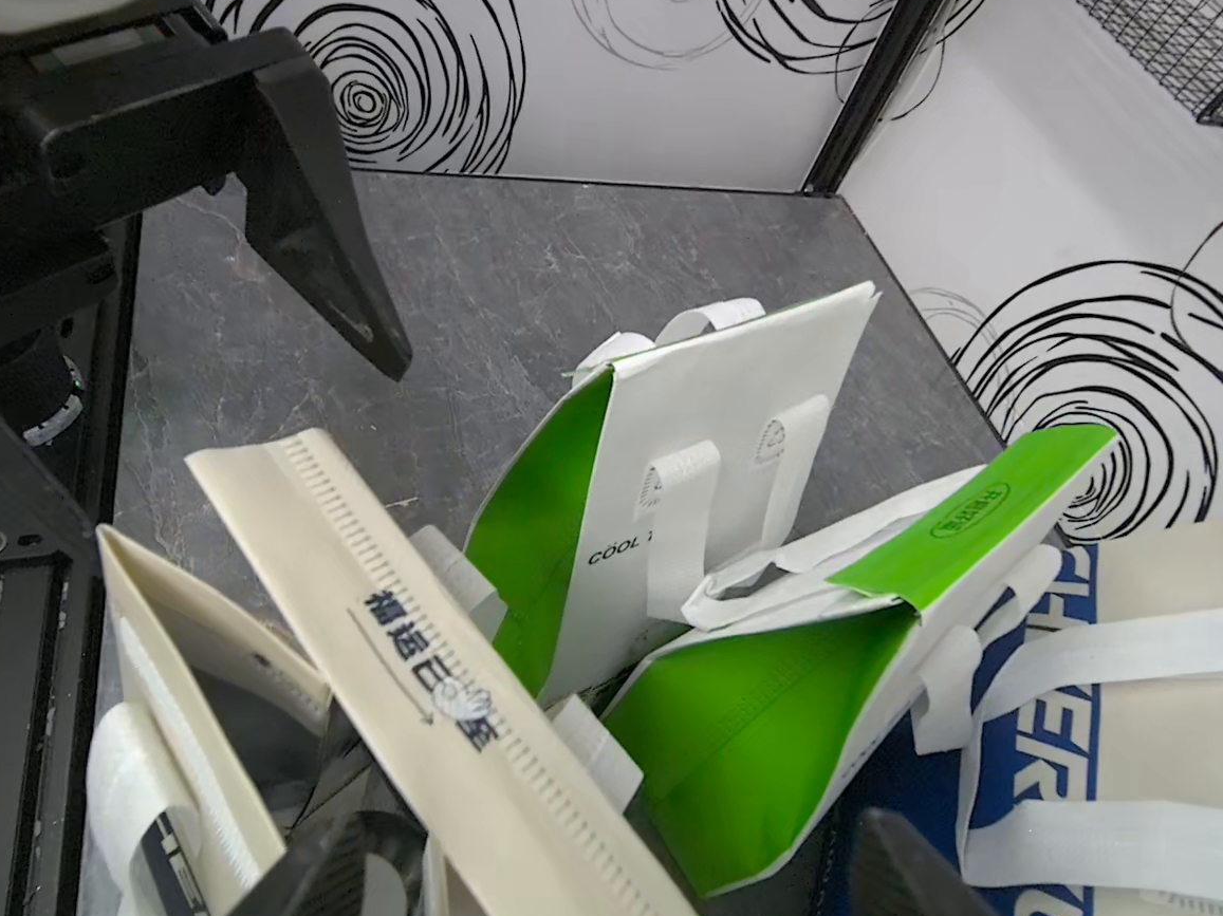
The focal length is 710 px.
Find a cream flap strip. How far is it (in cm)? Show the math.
Position in the image: (571, 886)
Endpoints: (386, 774), (516, 681)
Size in pixels = √((516 - 386)² + (774 - 681)²) = 160 px
Physical size ≈ 2.8 cm
Depth = focal length × physical size / size in pixels = 710 × 2.8 / 160 = 12.4 cm
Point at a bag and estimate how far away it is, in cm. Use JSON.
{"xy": [655, 482], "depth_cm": 25.0}
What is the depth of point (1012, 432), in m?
0.69
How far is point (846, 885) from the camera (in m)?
0.36
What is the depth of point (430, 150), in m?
0.71
